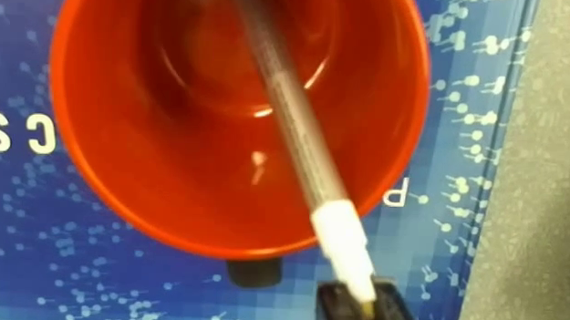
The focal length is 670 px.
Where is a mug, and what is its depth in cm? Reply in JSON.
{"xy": [193, 179], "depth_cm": 20.9}
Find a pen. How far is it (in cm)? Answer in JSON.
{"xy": [343, 240], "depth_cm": 16.3}
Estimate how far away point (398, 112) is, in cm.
16.6
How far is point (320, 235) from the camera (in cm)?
16.7
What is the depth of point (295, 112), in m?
0.175
